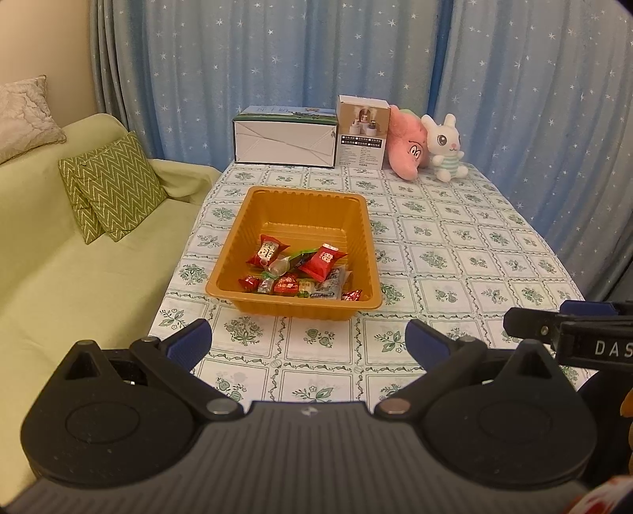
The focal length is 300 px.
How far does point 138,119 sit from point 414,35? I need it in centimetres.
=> around 128.2 cm
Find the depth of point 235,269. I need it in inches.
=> around 16.4 in
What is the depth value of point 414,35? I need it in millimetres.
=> around 697 mm
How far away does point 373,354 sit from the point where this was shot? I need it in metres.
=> around 0.360 m
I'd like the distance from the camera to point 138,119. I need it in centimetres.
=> around 119.4 cm
